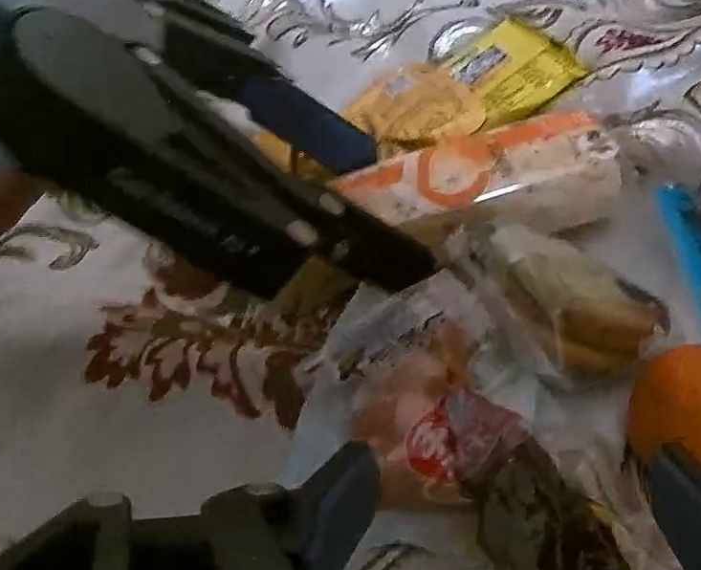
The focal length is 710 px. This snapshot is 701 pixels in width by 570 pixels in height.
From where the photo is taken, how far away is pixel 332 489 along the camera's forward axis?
0.351 feet

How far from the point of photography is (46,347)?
0.232m

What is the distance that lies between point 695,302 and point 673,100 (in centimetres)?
8.2

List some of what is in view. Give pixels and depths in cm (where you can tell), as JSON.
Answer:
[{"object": "orange", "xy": [693, 400], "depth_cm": 15.8}, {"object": "clear pastry bag", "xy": [437, 413]}, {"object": "dark brown packet", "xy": [554, 548], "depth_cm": 14.2}]

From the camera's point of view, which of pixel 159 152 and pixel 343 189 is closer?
pixel 159 152

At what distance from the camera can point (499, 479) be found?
15.7cm

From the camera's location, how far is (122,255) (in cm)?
28.0

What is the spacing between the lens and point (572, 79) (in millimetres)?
274

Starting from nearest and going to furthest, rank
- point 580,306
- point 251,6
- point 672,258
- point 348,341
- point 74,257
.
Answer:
point 580,306
point 348,341
point 672,258
point 74,257
point 251,6

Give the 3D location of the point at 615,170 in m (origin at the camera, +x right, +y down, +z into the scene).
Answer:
(0.089, -0.039, 0.228)

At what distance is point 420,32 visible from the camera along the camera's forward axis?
0.338 meters

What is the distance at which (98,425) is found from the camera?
0.205 m

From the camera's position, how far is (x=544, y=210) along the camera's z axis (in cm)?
23.2

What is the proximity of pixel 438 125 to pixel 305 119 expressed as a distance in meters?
0.058

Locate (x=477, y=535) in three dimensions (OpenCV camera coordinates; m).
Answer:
(0.028, 0.059, 0.159)

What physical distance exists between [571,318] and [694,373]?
3.4cm

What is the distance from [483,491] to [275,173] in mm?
88

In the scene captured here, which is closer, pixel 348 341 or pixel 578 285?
pixel 578 285
